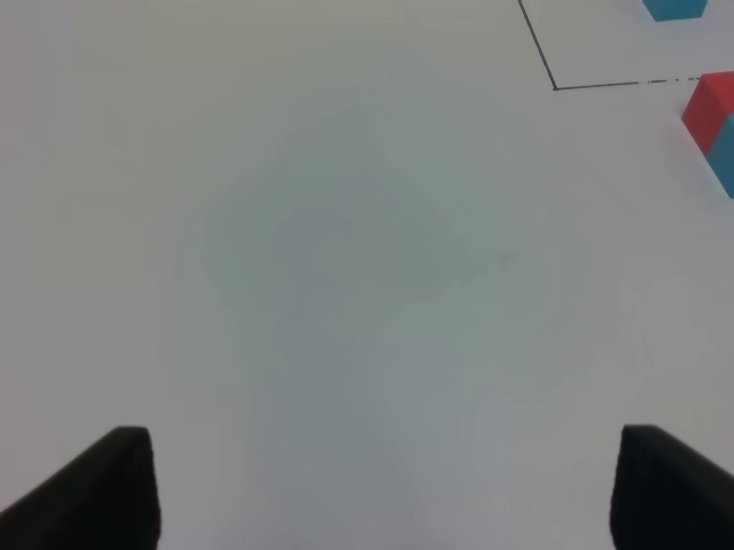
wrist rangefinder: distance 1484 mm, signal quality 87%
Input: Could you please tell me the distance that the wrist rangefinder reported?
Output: 1484 mm
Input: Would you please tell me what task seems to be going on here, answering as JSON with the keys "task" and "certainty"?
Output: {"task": "possibly moving or arranging small coloured objects on a marked surface", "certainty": "low"}
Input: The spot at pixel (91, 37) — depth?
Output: 0.542 m
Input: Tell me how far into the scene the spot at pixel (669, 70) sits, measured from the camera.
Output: 0.541 m
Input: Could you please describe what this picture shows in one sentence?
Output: A pale, mostly empty surface is seen between two dark gripper fingers at the bottom corners, with a red and blue object at the right edge, a blue object at the top right, and thin dark lines marked on the surface.
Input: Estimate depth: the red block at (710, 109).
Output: 0.464 m
